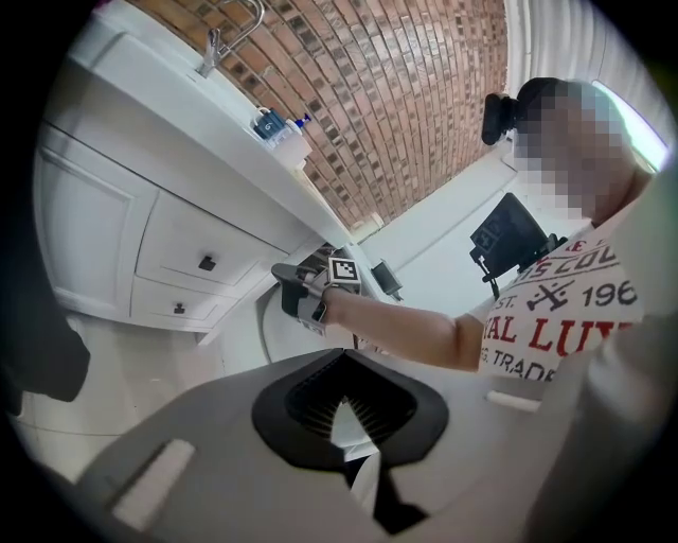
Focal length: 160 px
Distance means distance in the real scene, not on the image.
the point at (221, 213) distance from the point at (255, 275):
0.21 meters
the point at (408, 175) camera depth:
1.05 meters
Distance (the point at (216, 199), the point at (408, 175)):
1.25 meters
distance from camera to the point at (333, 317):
0.29 meters
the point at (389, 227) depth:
1.42 meters
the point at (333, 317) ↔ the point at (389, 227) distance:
1.31 meters
